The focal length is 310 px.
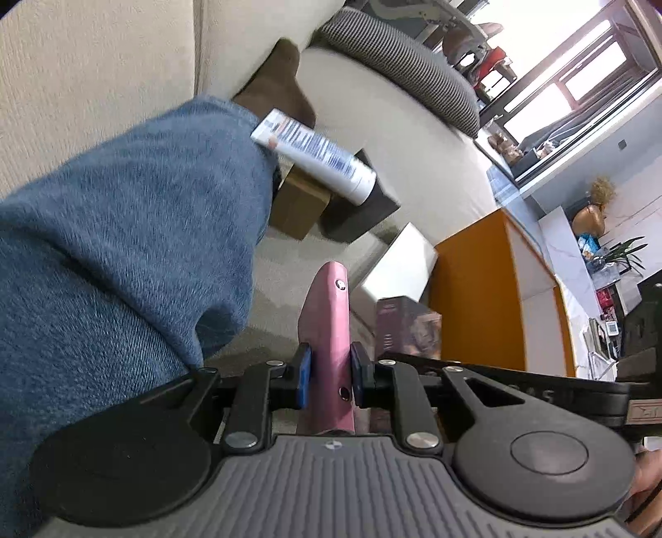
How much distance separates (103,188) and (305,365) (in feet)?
0.372

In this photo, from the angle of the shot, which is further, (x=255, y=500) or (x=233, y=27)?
(x=233, y=27)

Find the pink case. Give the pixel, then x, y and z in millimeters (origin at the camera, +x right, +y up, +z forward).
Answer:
[329, 343], at (-4, -27, 139)

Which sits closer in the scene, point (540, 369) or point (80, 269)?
point (80, 269)

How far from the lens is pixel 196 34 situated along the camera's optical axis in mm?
201

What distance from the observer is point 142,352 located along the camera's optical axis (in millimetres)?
93

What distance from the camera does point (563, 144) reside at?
2.337 metres

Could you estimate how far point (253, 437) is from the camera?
0.062 metres

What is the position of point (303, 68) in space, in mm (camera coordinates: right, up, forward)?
(-64, 404, 479)

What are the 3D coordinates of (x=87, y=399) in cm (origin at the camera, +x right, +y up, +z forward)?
(-8.1, -3.8, 7.0)

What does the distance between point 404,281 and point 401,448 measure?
0.263 meters

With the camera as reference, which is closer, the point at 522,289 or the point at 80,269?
the point at 80,269

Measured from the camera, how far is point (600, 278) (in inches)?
84.08

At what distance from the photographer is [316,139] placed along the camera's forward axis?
25.8 cm

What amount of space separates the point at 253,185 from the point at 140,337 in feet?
0.464

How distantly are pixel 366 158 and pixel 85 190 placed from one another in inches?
10.34

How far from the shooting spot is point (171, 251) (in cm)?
12.3

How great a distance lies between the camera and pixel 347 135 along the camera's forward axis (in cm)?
43.1
